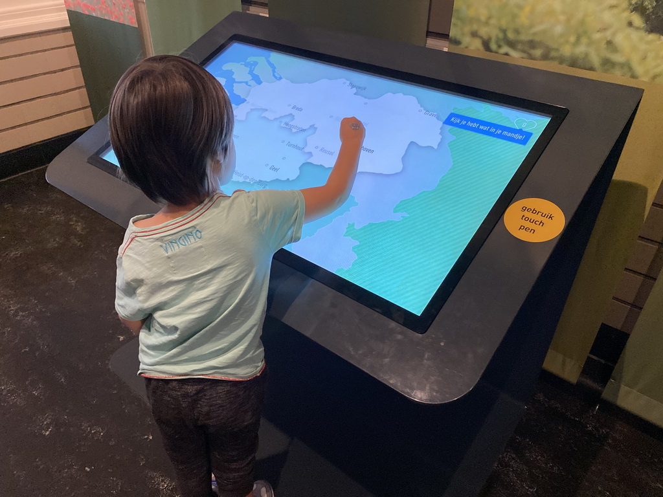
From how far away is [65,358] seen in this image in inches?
68.4

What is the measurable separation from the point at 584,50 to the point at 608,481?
3.79ft

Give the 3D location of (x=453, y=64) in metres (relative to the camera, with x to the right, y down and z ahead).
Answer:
(0.27, -0.40, 1.05)

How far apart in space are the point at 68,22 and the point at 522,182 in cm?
282

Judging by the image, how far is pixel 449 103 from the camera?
1027 mm

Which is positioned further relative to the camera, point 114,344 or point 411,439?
point 114,344

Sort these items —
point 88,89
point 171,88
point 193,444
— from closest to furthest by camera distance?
point 171,88, point 193,444, point 88,89

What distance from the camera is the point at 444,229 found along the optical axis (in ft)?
2.99

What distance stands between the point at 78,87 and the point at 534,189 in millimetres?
2927

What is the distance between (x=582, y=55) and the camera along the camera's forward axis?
1.13m

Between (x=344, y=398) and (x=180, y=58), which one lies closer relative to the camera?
(x=180, y=58)

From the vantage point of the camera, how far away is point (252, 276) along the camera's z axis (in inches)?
33.7

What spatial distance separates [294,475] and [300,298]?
0.65m

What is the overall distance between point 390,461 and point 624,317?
3.02 ft

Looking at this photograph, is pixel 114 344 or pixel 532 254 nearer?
pixel 532 254

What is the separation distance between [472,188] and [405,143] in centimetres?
18

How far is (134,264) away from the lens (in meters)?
0.84

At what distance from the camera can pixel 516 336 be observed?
1114 millimetres

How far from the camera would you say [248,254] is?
836 mm

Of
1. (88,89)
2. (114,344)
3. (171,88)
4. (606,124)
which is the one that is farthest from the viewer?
(88,89)

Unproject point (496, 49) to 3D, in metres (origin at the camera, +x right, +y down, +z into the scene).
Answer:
(0.42, -0.51, 1.24)

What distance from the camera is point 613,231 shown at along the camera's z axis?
4.23 feet

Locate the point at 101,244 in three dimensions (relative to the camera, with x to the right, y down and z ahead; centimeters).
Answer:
(-111, -2, 233)
